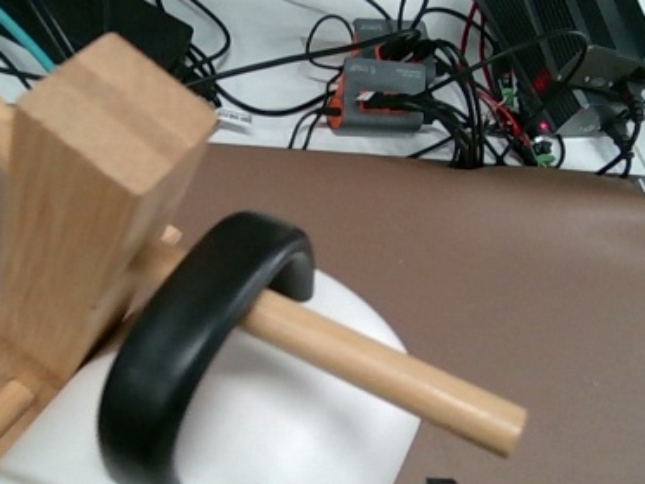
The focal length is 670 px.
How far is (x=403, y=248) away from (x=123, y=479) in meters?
0.490

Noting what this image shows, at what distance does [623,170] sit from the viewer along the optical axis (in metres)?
0.810

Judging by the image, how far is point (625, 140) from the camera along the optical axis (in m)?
0.812

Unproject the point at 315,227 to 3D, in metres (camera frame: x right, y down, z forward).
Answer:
(-0.006, -0.012, 0.567)

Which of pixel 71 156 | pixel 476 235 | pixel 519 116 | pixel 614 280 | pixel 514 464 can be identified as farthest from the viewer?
pixel 519 116

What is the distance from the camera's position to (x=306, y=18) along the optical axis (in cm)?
70.9

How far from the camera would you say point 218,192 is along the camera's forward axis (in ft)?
1.781

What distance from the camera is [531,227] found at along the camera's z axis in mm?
682

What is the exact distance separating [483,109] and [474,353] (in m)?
0.302

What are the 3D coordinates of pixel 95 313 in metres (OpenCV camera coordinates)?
(-0.048, 0.015, 0.140)

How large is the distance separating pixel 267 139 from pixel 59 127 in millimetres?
506

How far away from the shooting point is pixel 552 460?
54.8 centimetres

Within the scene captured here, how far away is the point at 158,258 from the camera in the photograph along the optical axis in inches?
5.27

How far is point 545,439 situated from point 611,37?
0.434 meters

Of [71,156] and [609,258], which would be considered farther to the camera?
[609,258]

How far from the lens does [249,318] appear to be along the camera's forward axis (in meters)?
0.126

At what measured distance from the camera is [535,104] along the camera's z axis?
76.5 centimetres

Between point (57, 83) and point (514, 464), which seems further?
point (514, 464)

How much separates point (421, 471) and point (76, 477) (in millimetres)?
405

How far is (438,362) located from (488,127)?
0.304 meters

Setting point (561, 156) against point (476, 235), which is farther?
point (561, 156)

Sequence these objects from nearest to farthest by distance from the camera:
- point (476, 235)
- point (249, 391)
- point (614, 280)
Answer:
1. point (249, 391)
2. point (476, 235)
3. point (614, 280)

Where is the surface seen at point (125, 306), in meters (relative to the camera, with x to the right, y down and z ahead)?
(-0.046, 0.015, 0.154)
